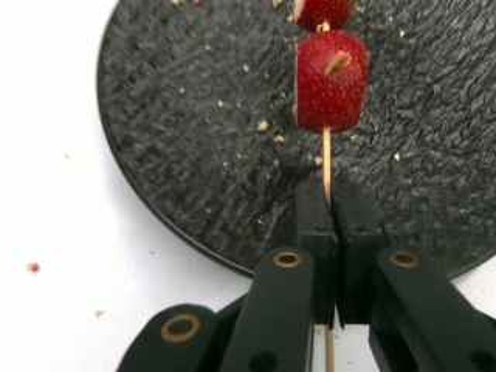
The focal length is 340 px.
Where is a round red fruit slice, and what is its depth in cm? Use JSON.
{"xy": [330, 51], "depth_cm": 9.2}
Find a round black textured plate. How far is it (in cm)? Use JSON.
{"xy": [447, 152], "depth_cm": 15.3}
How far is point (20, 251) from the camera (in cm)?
13.2
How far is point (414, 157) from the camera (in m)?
0.152
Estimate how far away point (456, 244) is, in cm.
12.9
